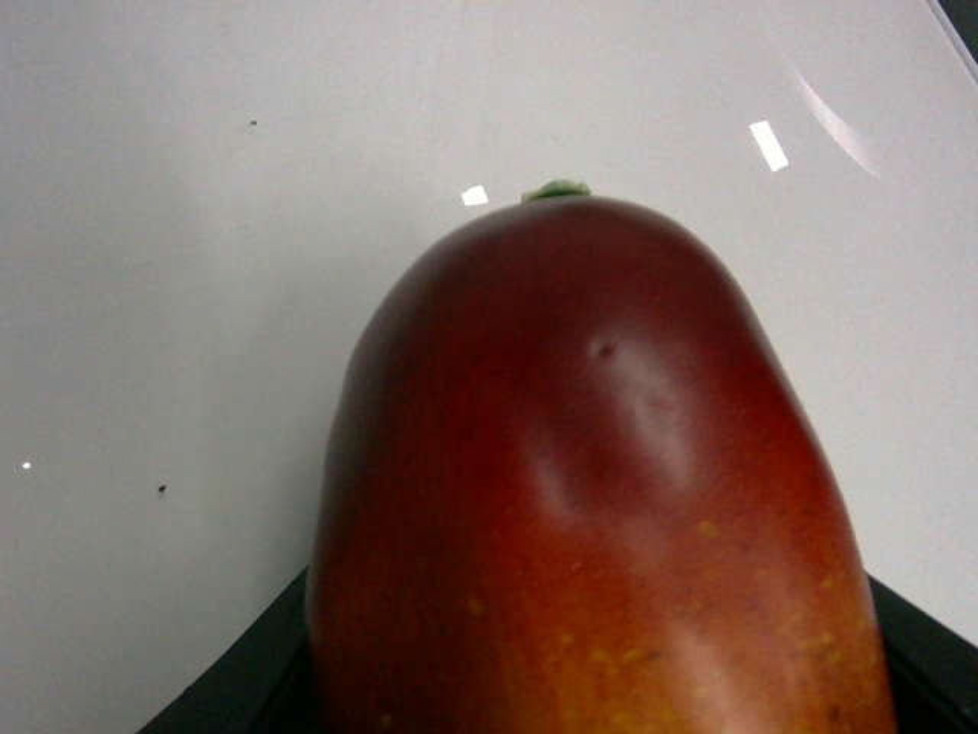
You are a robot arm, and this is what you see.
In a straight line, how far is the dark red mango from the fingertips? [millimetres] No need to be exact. approx 42mm
